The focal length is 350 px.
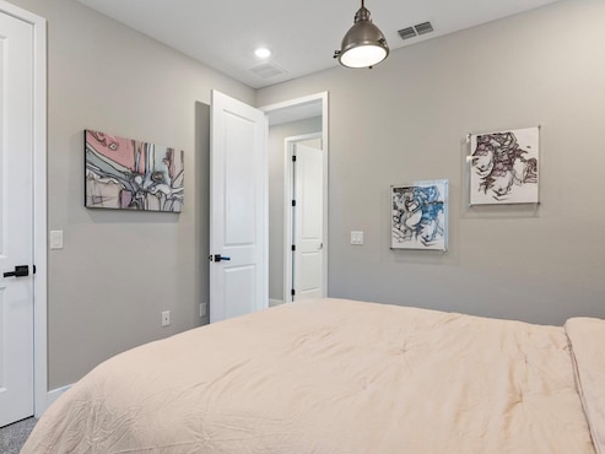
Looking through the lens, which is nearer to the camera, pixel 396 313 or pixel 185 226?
pixel 396 313

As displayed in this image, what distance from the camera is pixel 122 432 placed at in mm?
922

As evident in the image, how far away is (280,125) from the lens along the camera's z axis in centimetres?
490

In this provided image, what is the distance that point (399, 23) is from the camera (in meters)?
2.64

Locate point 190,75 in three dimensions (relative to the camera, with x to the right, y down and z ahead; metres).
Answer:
(-0.99, -1.34, 3.11)

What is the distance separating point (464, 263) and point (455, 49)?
1625 millimetres

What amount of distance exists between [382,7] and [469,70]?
0.81m

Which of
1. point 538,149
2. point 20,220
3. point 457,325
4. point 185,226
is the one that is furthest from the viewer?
point 185,226

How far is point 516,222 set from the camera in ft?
8.20

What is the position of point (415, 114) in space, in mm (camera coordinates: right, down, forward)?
(910, -908, 2897)

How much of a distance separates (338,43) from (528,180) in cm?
177

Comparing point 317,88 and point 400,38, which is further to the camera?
point 317,88

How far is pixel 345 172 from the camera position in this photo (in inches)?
127

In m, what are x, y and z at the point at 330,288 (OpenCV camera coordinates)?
(0.25, 0.57, 3.24)

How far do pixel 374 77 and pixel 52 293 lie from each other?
293cm

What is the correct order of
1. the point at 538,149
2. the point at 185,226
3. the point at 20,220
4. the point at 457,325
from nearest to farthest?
the point at 457,325 → the point at 20,220 → the point at 538,149 → the point at 185,226

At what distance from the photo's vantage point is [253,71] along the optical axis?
11.2 ft

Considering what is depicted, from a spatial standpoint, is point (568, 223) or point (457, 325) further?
point (568, 223)

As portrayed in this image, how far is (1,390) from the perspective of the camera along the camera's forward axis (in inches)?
78.1

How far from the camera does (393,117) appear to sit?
9.84 feet

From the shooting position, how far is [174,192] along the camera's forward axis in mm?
2904

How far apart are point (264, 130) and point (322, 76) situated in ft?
2.60

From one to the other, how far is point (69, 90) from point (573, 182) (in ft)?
11.0
